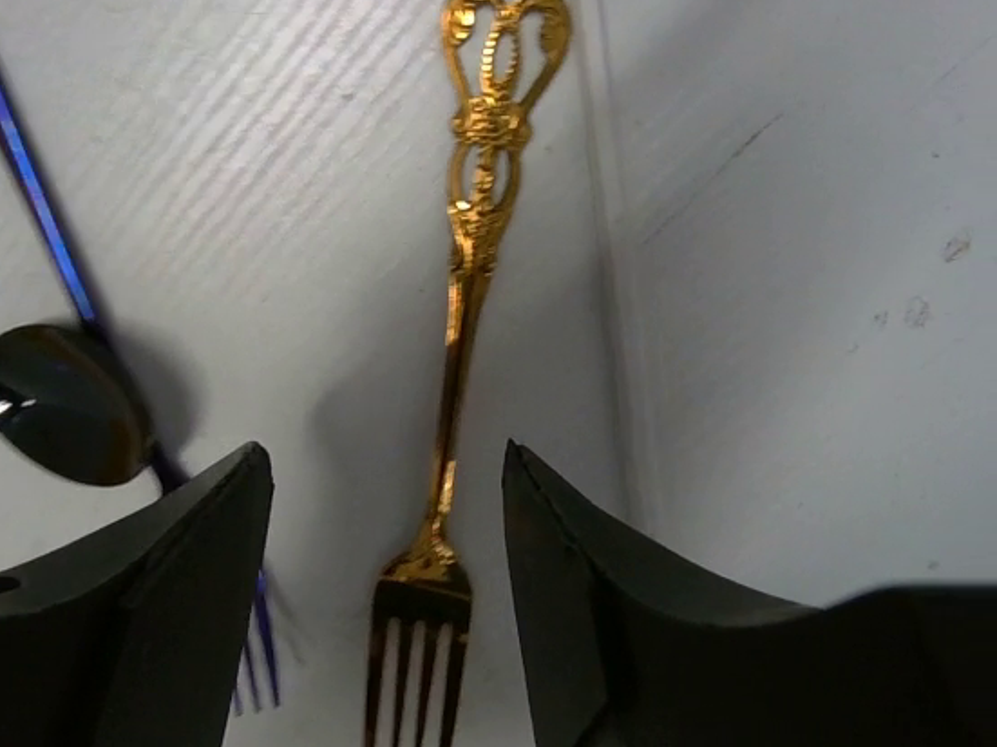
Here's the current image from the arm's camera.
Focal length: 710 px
The approach depth from the fingertips to the black spoon seen at column 46, row 384 is about 0.6 in.
The gold fork is at a depth of 7.3 in.
To grasp the black spoon seen at column 46, row 384, the jaws have to slide left.
